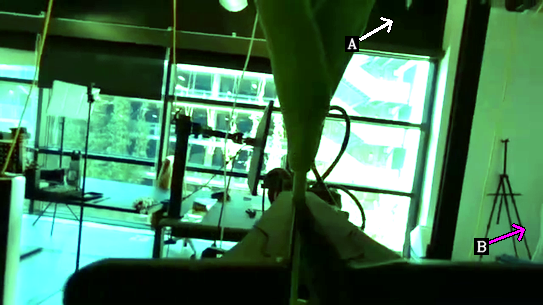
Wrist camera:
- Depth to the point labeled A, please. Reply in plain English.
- Estimated at 315 centimeters.
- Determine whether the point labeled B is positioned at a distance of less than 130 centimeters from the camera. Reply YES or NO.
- NO
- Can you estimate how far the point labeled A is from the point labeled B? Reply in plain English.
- roughly 274 centimeters
